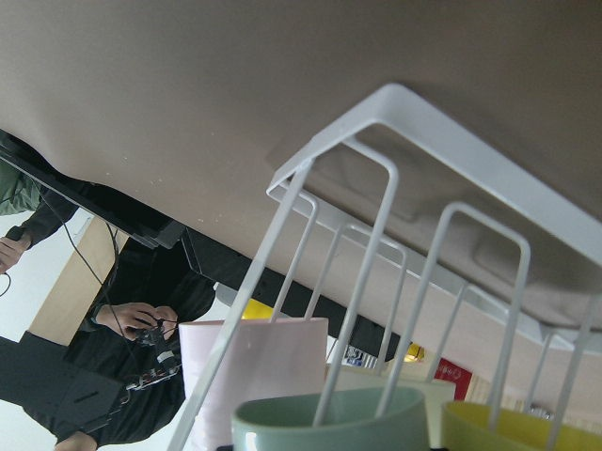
distance to the surface at [238, 182] minus distance to the surface at [202, 15]	15 cm
larger camera distance the surface at [511, 120] or the surface at [499, 229]	the surface at [499, 229]
the surface at [438, 330] distance from viewpoint	50 cm
distance camera to the surface at [158, 396]	155 cm
the surface at [128, 27] z distance from camera	18 cm
the surface at [158, 396] to the surface at [499, 229] straight line	160 cm
3D distance between the surface at [128, 27] and the surface at [238, 182]	14 cm
point-to-point distance the surface at [511, 120]–the surface at [438, 330]	41 cm
